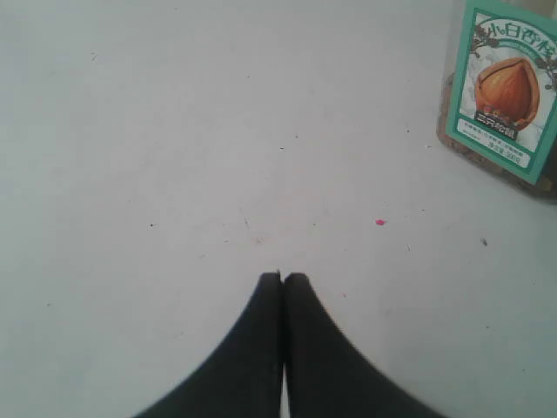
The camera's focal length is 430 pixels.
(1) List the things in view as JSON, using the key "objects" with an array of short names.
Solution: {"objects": ["container with a green label", "dark gripper", "pale surface with small marks"]}
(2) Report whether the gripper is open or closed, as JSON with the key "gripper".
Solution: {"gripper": "closed"}
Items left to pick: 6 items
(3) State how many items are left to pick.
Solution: 6 items
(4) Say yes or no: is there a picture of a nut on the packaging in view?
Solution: Yes, there is.
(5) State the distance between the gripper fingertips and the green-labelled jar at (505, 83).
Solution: 16.3 cm
